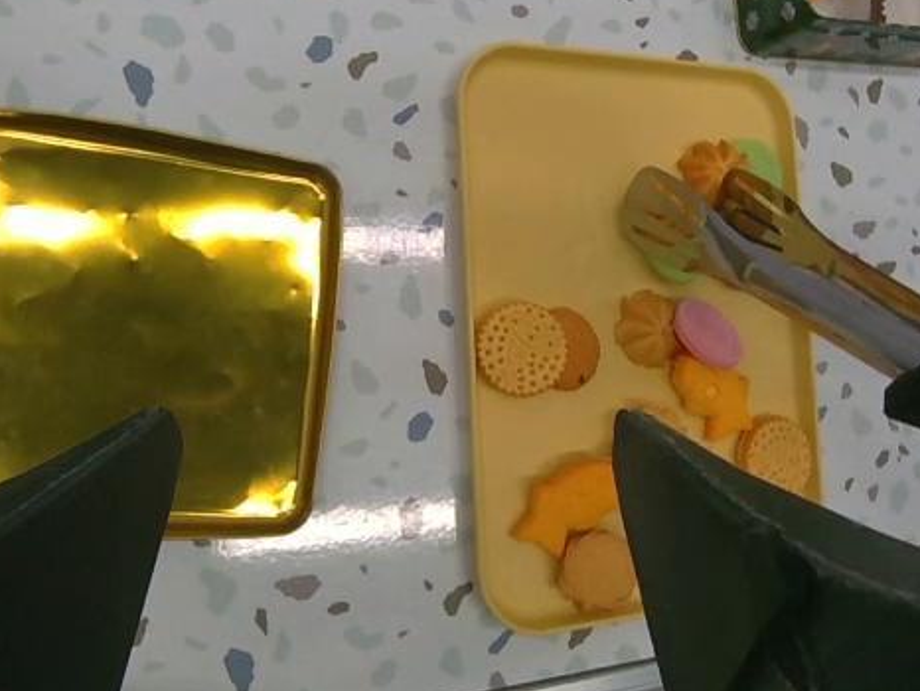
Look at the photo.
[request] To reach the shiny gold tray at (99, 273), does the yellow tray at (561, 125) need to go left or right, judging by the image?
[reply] Left.
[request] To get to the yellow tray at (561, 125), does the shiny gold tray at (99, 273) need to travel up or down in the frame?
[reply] Up.
